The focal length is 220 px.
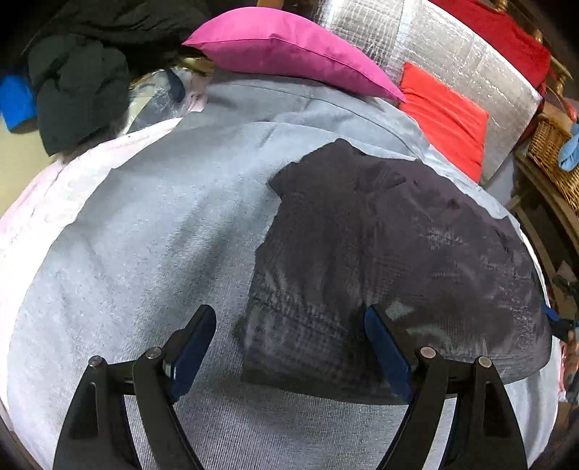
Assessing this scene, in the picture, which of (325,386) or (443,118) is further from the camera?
(443,118)

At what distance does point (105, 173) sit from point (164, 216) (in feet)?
0.44

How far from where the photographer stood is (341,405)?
10.8cm

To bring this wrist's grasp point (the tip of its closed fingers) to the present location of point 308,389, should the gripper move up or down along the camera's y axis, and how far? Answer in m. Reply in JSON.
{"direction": "down", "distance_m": 0.034}

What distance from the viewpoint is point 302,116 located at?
1.075ft

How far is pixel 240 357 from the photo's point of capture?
0.12 meters

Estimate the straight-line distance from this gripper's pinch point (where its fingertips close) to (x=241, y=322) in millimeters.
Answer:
32

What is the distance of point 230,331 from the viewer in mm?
128

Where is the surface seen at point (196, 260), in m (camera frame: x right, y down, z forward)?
(-0.066, 0.009, 0.151)

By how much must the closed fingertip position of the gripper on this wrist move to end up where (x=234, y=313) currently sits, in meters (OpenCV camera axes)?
(-0.034, 0.007, 0.004)

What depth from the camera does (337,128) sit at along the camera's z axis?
0.34 m

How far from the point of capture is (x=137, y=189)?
182mm

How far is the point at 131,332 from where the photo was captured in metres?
0.11

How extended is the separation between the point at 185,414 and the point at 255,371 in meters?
0.06

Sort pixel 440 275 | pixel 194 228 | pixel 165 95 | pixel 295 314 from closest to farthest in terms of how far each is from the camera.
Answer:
pixel 295 314 < pixel 440 275 < pixel 194 228 < pixel 165 95

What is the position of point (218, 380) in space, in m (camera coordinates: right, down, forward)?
(-0.040, 0.076, 0.107)

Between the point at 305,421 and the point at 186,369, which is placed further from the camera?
the point at 305,421

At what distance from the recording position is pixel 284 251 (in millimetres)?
116

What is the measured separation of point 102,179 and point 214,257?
18.8 centimetres

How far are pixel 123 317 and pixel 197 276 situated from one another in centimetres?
6.2

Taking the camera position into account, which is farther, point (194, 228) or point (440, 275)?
point (194, 228)

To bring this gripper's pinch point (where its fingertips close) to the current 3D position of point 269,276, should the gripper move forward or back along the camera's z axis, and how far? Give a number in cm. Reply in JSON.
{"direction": "back", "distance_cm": 2.4}

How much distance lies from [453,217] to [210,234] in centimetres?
22.9

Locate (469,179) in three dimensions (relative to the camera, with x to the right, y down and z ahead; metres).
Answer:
(0.521, -0.198, 0.459)

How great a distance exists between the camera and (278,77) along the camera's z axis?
31.4 cm

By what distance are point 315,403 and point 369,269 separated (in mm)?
87

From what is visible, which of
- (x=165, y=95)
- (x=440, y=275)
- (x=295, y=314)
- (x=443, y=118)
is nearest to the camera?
(x=295, y=314)
